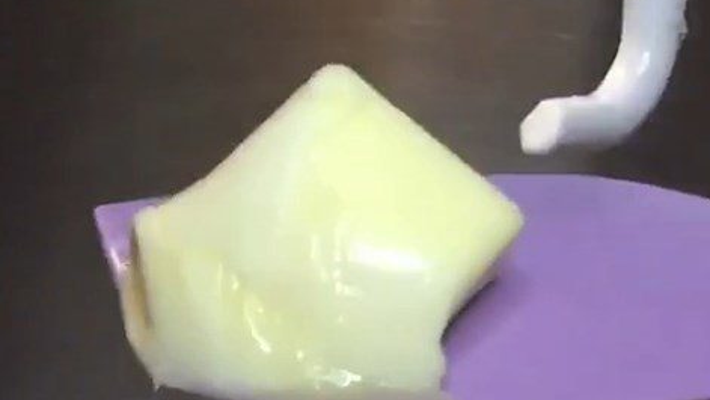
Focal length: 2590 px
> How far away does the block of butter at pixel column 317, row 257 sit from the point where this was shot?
It's about 42.1 centimeters away.
